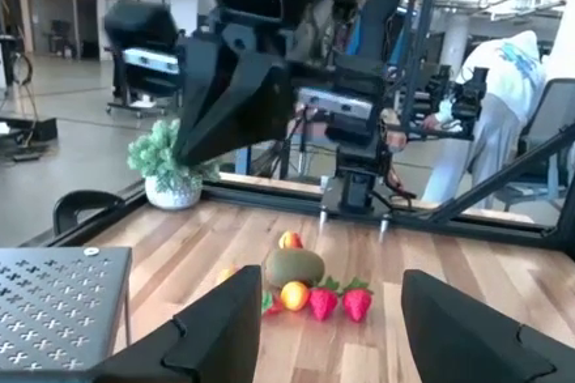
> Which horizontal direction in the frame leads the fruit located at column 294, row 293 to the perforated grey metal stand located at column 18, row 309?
left
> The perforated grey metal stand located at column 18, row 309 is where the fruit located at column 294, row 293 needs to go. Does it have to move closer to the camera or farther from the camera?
closer
